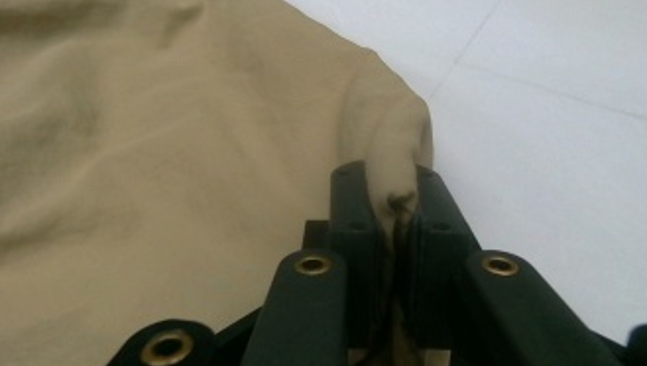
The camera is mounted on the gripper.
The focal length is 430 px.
[request] Which one's further back, pixel (195, 117) or pixel (500, 307)?
[reply] pixel (195, 117)
[request] Which one's further back, pixel (10, 168) or pixel (583, 231)?
[reply] pixel (10, 168)
[request] Which one's further back, pixel (150, 83) or pixel (463, 122)?
[reply] pixel (150, 83)
[request] Tell me if pixel (197, 115) is nearer to the camera than 40 cm. Write 1 for yes and 0 for no.
[reply] 1
[request] Quick check: how far is pixel (463, 122) from pixel (197, 115)?
[reply] about 12 cm
[request] How distant is pixel (150, 83) from pixel (195, 117)?
[reply] about 4 cm
